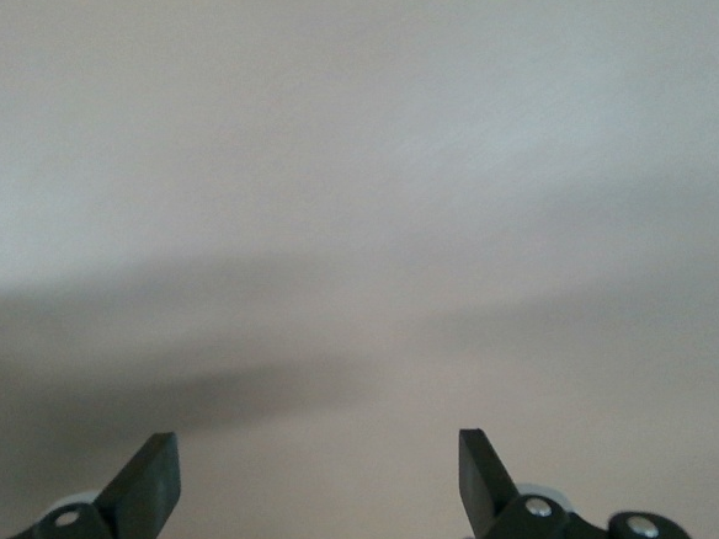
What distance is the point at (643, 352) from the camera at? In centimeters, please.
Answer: 34.8 cm
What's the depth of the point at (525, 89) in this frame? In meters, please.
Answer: 0.318 m
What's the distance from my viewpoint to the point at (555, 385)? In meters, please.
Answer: 0.347 m
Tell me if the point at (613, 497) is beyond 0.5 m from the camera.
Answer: no
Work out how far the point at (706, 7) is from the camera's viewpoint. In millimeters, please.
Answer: 317 mm
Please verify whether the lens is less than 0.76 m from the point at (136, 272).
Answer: yes
